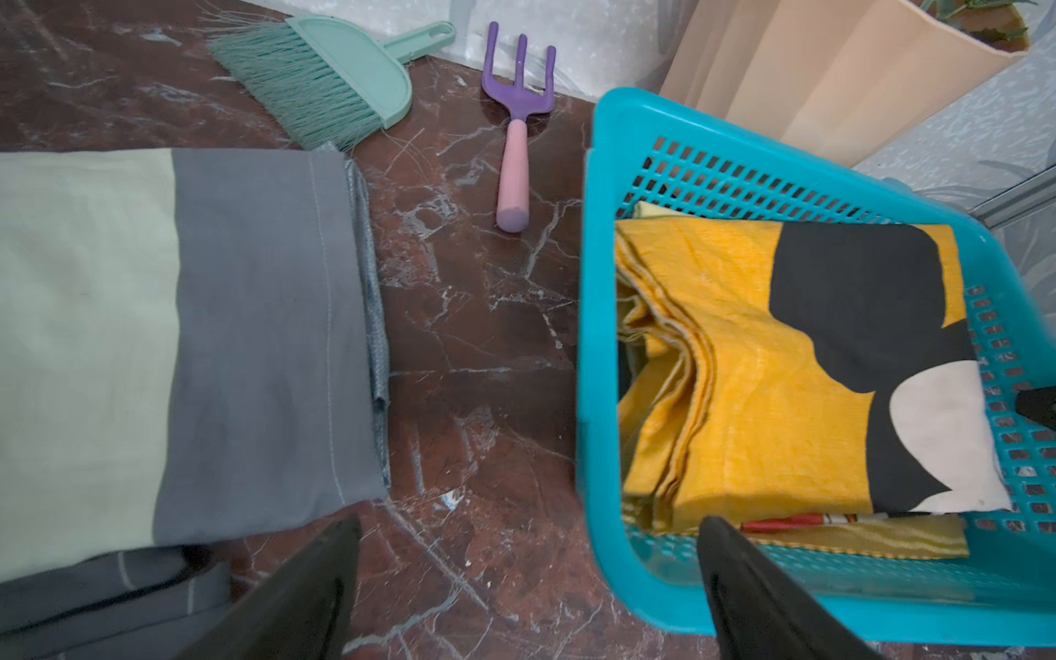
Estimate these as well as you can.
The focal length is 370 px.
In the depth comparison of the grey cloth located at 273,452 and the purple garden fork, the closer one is the grey cloth.
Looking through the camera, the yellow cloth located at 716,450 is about 21.0 cm away.
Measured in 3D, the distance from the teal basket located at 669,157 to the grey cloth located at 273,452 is 28.5 cm.
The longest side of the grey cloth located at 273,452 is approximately 20.5 cm.
